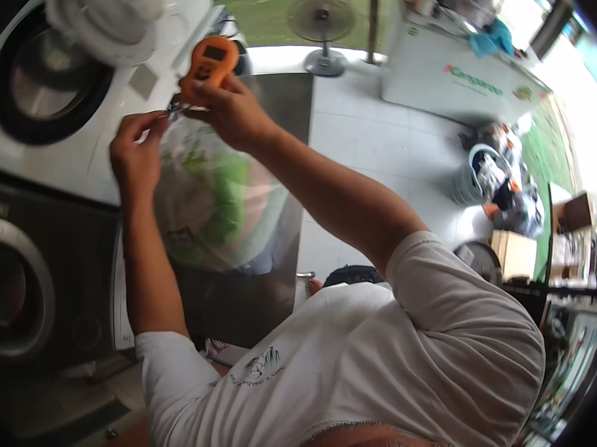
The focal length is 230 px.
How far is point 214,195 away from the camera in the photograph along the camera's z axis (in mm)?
361

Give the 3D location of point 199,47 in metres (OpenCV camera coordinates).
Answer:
(-0.133, -0.238, 0.221)

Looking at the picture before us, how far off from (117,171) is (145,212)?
0.066m

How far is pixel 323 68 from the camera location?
1.571 metres

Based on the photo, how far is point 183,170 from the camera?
363 mm

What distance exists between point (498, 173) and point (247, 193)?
4.587ft

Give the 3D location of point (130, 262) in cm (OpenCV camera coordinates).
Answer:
(-22.9, 5.7, 24.9)

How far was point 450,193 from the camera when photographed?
1.324 meters

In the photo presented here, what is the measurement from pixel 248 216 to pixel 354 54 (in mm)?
1948

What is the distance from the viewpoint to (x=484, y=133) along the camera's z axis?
3.819 ft

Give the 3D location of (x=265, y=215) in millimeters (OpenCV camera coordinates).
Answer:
(-65, -16, 455)

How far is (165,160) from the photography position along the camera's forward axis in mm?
382

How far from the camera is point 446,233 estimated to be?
1367 mm

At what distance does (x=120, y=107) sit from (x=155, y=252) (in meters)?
0.602

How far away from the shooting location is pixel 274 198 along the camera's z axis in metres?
0.470

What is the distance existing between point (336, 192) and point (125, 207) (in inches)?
10.76

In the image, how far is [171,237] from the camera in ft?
1.261
